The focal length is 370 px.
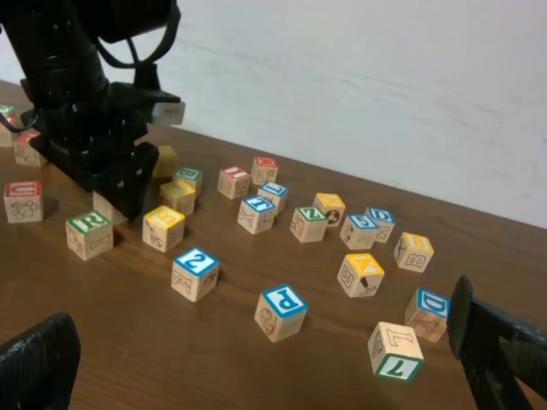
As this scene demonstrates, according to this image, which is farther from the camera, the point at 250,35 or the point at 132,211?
the point at 250,35

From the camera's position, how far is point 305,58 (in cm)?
54.7

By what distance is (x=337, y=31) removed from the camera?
1.714ft

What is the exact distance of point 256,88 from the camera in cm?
58.0

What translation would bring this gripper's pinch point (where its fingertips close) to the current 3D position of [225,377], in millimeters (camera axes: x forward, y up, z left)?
(170, -90, 31)

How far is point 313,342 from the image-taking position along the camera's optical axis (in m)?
0.310

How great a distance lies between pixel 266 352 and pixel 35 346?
0.236 meters

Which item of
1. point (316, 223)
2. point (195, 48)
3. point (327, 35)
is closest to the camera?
point (316, 223)

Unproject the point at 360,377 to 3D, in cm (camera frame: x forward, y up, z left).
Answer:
(29.2, -13.5, -6.8)

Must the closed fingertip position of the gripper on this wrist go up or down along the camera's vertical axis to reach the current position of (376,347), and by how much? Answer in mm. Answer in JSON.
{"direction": "down", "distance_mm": 80}

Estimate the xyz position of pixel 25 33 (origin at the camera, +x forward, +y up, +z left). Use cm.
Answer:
(24.0, 11.6, 16.8)

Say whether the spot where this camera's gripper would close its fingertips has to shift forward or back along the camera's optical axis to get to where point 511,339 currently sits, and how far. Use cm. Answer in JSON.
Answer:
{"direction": "back", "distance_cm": 1.9}

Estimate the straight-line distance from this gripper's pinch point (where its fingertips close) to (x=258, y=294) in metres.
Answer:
0.254

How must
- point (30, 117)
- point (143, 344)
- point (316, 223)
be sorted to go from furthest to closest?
point (316, 223) → point (30, 117) → point (143, 344)

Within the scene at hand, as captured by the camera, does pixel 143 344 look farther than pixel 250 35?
No

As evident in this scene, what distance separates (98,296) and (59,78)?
174mm

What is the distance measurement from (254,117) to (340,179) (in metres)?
0.171

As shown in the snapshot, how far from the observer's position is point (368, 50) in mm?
526

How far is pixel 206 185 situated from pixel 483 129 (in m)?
0.407

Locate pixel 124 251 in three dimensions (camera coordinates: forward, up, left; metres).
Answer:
(0.351, -0.045, 0.144)

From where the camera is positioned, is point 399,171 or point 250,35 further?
point 399,171

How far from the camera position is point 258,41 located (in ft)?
1.798

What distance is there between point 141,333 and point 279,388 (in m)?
0.112

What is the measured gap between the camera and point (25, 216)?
34.9cm

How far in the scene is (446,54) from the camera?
20.11 inches

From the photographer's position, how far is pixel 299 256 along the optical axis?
1.327ft

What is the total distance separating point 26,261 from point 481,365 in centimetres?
34.7
